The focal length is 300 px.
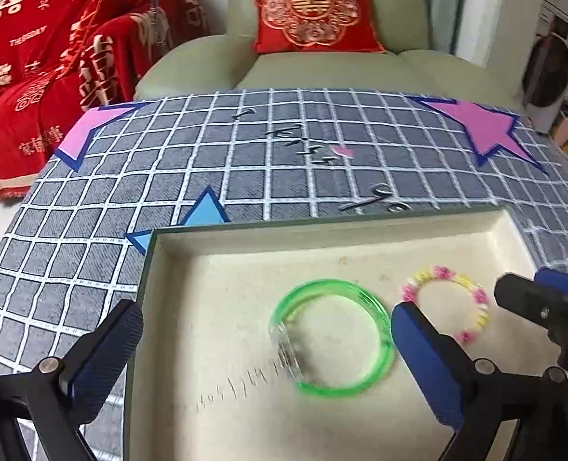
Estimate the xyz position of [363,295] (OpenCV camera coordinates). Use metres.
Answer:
(0.054, 0.044, 0.194)

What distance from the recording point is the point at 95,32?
564 mm

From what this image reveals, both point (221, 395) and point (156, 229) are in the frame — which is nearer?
point (221, 395)

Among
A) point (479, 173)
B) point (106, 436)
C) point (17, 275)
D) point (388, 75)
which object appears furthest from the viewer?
point (388, 75)

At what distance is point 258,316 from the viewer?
189 mm

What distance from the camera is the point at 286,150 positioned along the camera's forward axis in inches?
11.80

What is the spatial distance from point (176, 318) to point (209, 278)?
0.037m

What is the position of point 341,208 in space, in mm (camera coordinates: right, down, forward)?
(49, -18, 252)

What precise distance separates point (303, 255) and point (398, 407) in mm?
127

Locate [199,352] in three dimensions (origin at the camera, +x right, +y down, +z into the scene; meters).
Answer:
(-0.052, 0.078, 0.172)

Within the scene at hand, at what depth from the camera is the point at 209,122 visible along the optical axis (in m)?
0.339

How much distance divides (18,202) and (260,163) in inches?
55.23

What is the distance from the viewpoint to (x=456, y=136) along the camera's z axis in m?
0.332

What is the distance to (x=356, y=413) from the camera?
0.150 meters

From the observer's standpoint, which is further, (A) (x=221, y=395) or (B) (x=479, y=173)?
(B) (x=479, y=173)

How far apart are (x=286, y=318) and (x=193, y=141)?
22.5 cm

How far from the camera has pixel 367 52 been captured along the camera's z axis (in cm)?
78.0

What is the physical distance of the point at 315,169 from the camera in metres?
0.281

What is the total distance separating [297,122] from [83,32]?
34.29 inches

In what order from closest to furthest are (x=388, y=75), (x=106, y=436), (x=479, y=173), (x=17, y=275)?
(x=106, y=436), (x=17, y=275), (x=479, y=173), (x=388, y=75)

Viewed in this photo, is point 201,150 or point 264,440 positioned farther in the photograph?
point 201,150

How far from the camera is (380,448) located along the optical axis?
135 millimetres

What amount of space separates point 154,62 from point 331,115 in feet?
2.190
